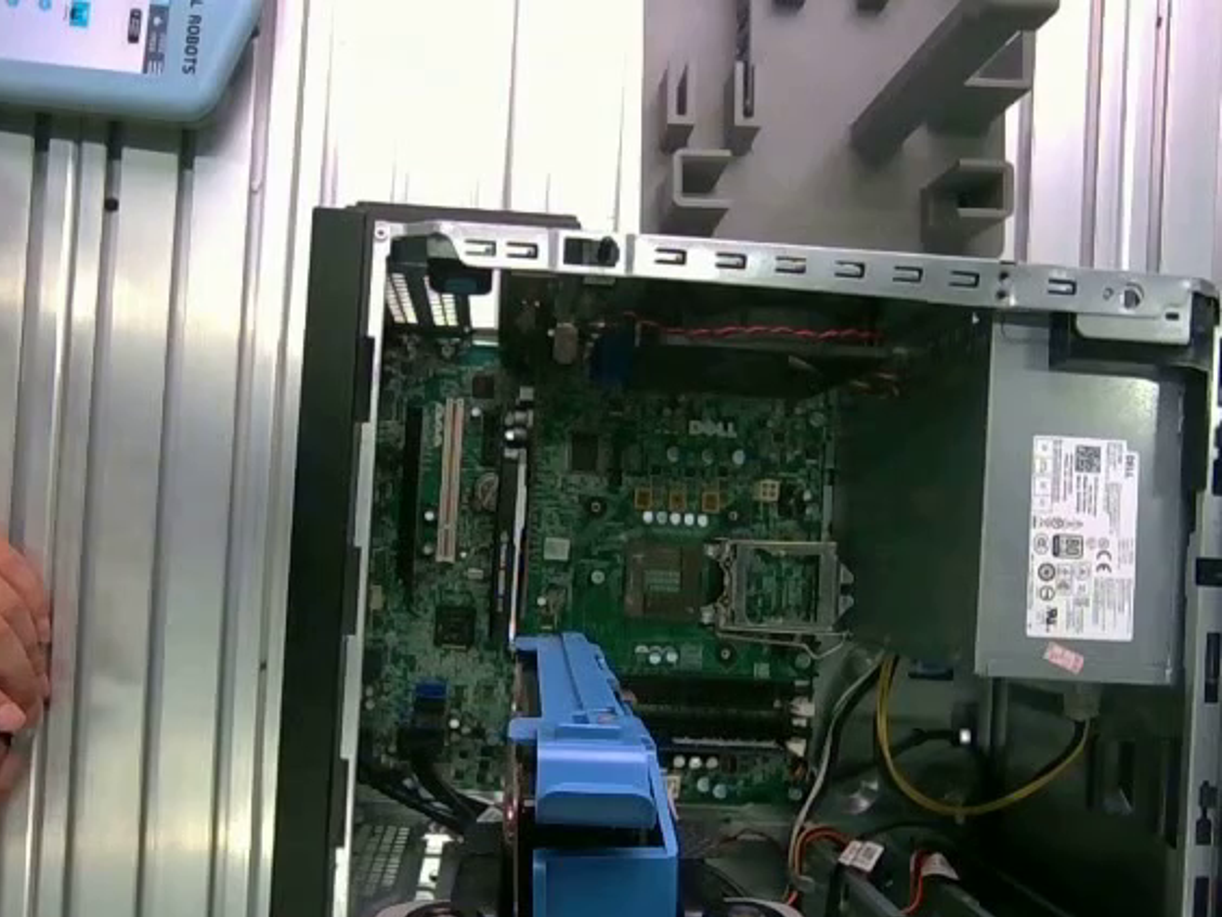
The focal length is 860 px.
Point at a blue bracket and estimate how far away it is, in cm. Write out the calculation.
Location: (607, 887)
Endpoints: (537, 839), (673, 829)
Span in the image = √((673 − 537)² + (839 − 829)²) = 136 px
Real span ≈ 2.1 cm
Distance = focal length × real span ÷ span in the image = 860 × 2.1 ÷ 136 = 13.3 cm
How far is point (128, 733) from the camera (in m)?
0.471
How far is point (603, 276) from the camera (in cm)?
31.3
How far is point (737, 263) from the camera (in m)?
0.310
